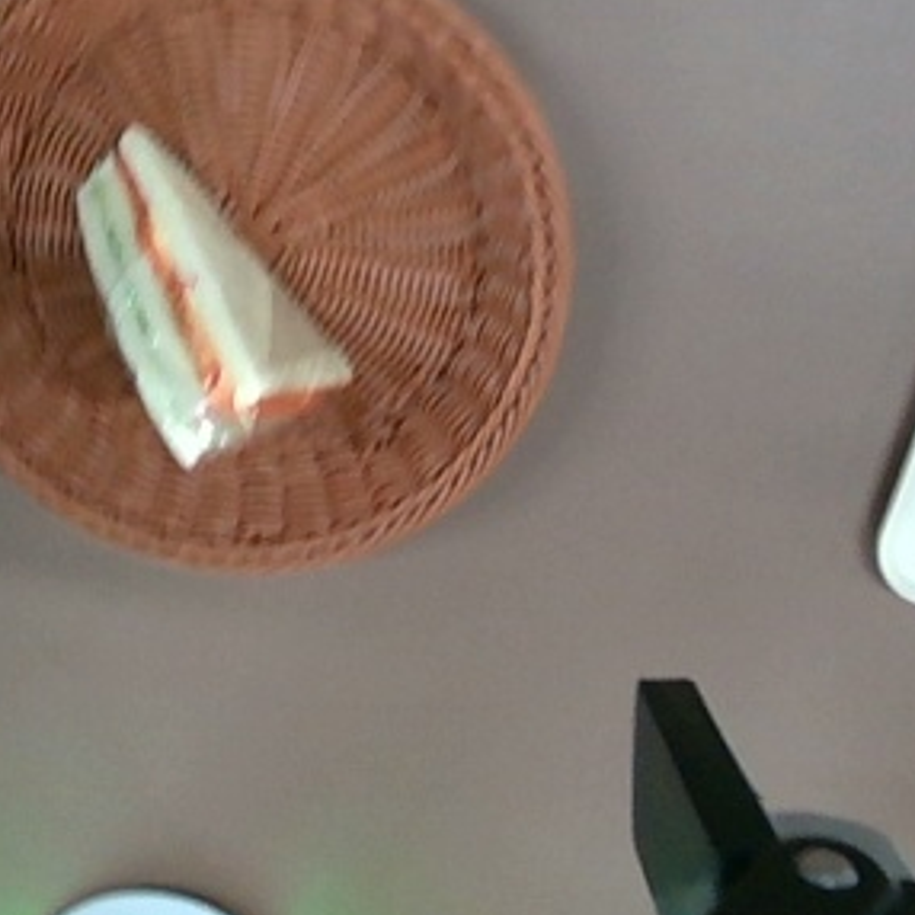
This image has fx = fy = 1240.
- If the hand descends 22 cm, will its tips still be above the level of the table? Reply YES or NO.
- YES
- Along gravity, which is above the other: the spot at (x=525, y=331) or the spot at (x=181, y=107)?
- the spot at (x=525, y=331)
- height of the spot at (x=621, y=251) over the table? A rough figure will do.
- about 0 cm
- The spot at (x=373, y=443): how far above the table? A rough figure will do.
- about 2 cm
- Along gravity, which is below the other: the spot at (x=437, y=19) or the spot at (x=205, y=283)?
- the spot at (x=437, y=19)
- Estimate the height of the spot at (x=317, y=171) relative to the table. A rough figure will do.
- about 2 cm
